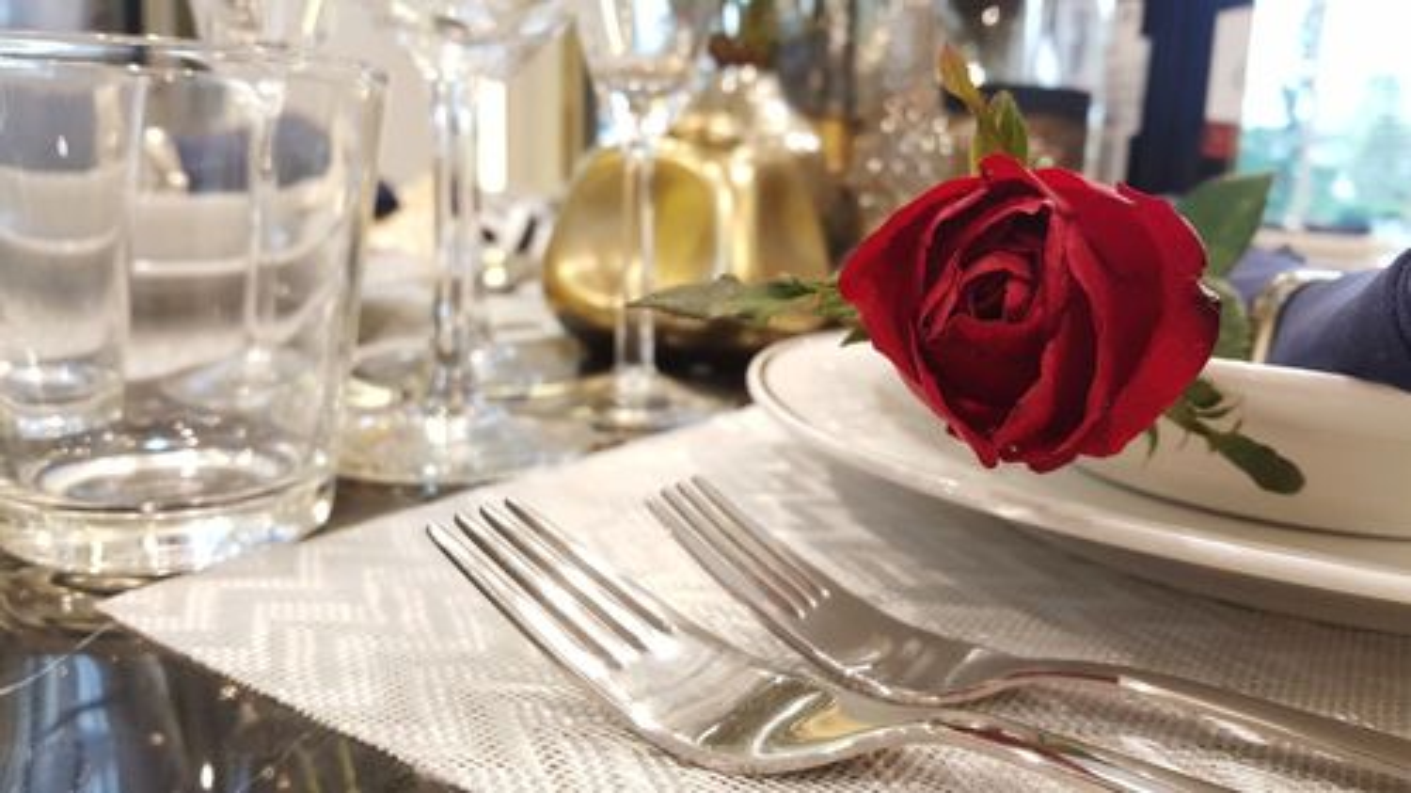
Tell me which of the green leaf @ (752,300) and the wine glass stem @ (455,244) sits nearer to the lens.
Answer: the green leaf
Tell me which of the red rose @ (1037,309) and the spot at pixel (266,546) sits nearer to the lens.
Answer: the red rose @ (1037,309)
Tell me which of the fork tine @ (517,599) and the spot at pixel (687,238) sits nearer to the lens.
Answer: the fork tine @ (517,599)
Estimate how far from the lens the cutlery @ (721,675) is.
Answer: about 31.0 cm
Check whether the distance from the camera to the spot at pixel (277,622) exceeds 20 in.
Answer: no
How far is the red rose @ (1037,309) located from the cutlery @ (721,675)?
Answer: about 7.2 cm
